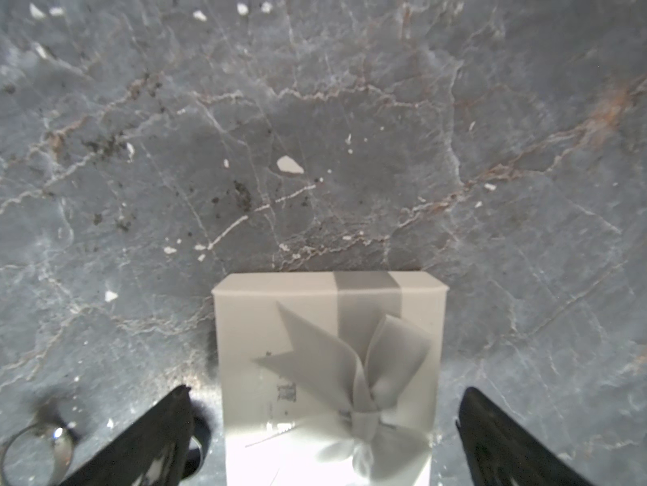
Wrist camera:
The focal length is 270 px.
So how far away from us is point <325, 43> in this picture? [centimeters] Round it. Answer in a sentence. Looking through the camera, point <325, 43> is about 9 centimeters away.
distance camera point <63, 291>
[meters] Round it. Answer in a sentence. The camera is separated from point <63, 291> by 0.10 meters.
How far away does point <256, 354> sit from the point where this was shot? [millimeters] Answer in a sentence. Point <256, 354> appears at a camera distance of 87 millimeters.
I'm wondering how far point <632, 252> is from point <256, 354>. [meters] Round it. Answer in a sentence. Point <632, 252> lies at a distance from point <256, 354> of about 0.15 meters.
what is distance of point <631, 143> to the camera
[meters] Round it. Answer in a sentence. Point <631, 143> is at a depth of 0.10 meters.
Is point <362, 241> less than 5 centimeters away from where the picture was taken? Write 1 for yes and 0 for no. 0
